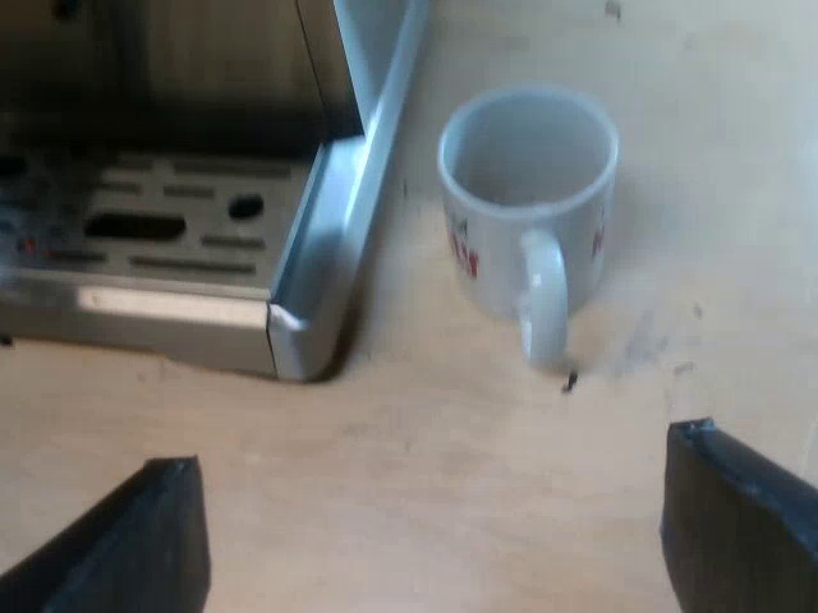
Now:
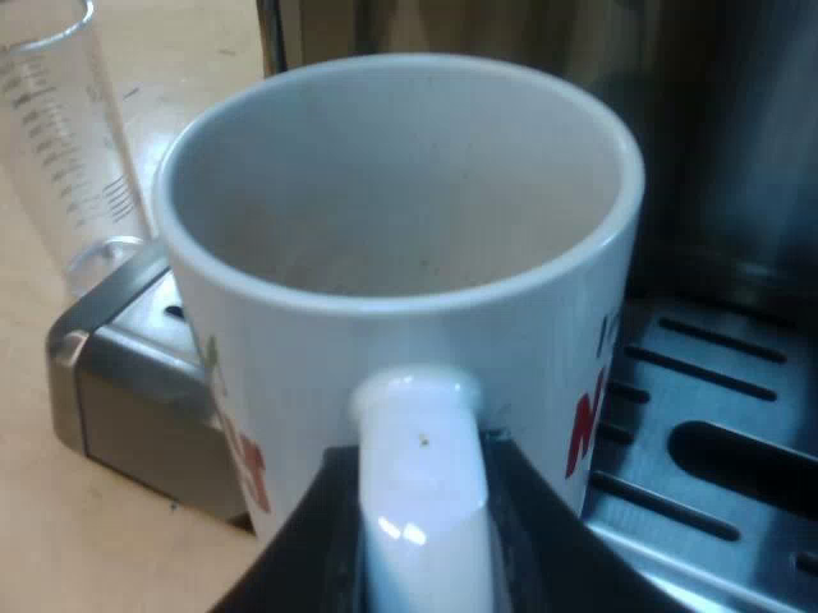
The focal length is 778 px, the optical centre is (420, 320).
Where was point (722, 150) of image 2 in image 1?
[72, 53]
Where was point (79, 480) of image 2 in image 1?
out of view
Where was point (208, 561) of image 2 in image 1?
out of view
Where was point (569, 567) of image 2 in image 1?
on the gripper
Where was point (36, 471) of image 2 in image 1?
out of view
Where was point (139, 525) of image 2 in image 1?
out of view
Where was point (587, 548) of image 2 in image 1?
on the gripper
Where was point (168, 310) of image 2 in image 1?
out of view
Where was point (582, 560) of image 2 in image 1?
on the gripper
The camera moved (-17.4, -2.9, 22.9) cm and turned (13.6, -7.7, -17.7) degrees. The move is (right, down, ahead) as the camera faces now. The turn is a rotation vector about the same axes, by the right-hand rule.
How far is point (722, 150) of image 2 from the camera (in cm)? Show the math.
Match in image 1: (72, 53)
Lens distortion: small
With the camera's turn undone = (72, 53) rotated by (-13.6, 7.7, 17.7) degrees = (266, 184)
Disparity in x = 266 − 722 = -456 px
Pixels from centre = 266 − 420 = -154 px
Depth = (focal length × move right − pixels from centre × move ahead) ÷ disparity = (778 × (-17.4) − (-154) × 22.9) ÷ (-456) = (-13537.2 − (-3526.6)) ÷ (-456) = -10010.6 ÷ (-456) = 22.0 cm
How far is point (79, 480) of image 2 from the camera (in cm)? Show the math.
Match in image 1: out of view, so can't triangulate
Estimated depth ≈ 26.7 cm
